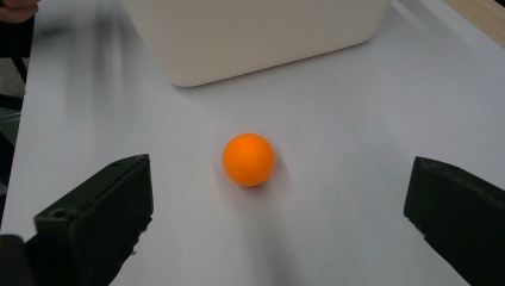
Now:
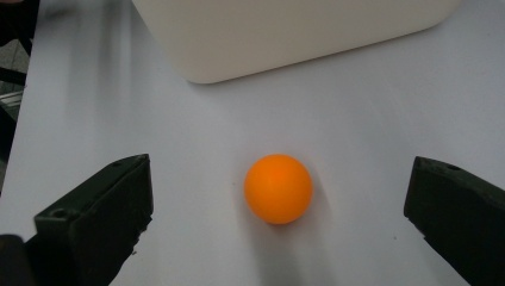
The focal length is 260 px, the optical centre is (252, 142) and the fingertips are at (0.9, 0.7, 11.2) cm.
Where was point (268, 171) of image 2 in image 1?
[240, 145]
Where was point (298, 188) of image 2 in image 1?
[263, 157]
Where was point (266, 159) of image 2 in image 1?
[238, 137]
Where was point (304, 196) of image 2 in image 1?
[268, 163]
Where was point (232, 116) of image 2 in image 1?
[212, 111]
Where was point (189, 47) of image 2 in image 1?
[176, 53]
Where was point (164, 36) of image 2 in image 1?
[156, 45]
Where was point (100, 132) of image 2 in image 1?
[98, 130]
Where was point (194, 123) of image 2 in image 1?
[180, 119]
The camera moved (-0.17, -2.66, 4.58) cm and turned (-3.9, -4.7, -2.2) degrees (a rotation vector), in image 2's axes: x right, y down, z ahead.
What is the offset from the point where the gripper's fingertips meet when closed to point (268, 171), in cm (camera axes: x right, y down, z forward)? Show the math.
Match in image 1: (240, 145)
Lens distortion: small
Corrected for the turn = (240, 145) rotated by (3.9, 4.7, 2.2) degrees = (262, 127)
Disparity in y = 127 - 171 = -44 px
Pixels from centre = 127 - 142 = -15 px
Depth = (focal length · move down - pixels from centre · move ahead) / disparity = (260 · (-2.66) - (-15) · 4.58) / (-44) = (-691.6 - (-68.7)) / (-44) = -622.9 / (-44) = 14.2 cm
Right of the camera = (x - centre x) · depth / focal length = (268 - 252) · 14.2 / 260 = 0.9 cm
Down from the camera = (y - centre y) · depth / focal length = (171 - 142) · 14.2 / 260 = 1.6 cm
Offset = (right, down, depth) - fingertips = (0.9, 1.6, 14.2) - (0.9, 0.7, 11.2) = (0.0, 0.9, 3.0) cm
If I closed now, would that point be between the fingertips? no
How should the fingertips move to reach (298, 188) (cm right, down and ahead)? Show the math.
Match in image 1: (263, 157)
Lens distortion: small
Corrected for the turn = (263, 157) rotated by (3.9, 4.7, 2.2) degrees = (284, 140)
Disparity in y = 140 - 188 = -48 px
Pixels from centre = 140 - 142 = -2 px
Depth = (focal length · move down - pixels from centre · move ahead) / disparity = (260 · (-2.66) - (-2) · 4.58) / (-48) = (-691.6 - (-9.16)) / (-48) = -682.44 / (-48) = 14.2 cm
Right of the camera = (x - centre x) · depth / focal length = (298 - 252) · 14.2 / 260 = 2.5 cm
Down from the camera = (y - centre y) · depth / focal length = (188 - 142) · 14.2 / 260 = 2.5 cm
Offset = (right, down, depth) - fingertips = (2.5, 2.5, 14.2) - (0.9, 0.7, 11.2) = (1.6, 1.8, 3.0) cm
If I closed now, would that point be between the fingertips? no
